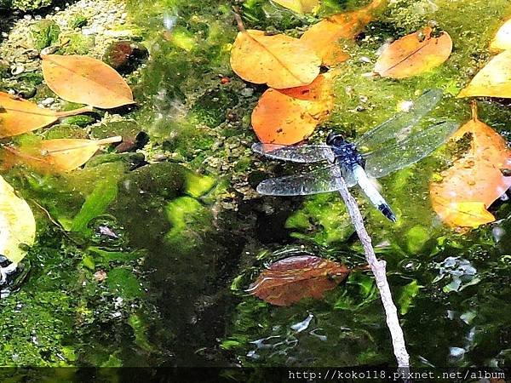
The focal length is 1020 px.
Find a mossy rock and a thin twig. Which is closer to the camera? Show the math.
Mossy rock: pixel (44, 33), depth ≈ 50.0 cm
Thin twig: pixel (377, 274), depth ≈ 35.7 cm
Comparison: 35.7 < 50.0
Closer to the camera: thin twig
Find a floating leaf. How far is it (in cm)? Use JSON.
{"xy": [297, 279], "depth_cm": 39.0}
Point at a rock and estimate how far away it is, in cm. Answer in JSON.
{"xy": [125, 55], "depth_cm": 48.5}
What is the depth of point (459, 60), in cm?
47.0
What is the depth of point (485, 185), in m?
0.41
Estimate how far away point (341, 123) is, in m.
0.45
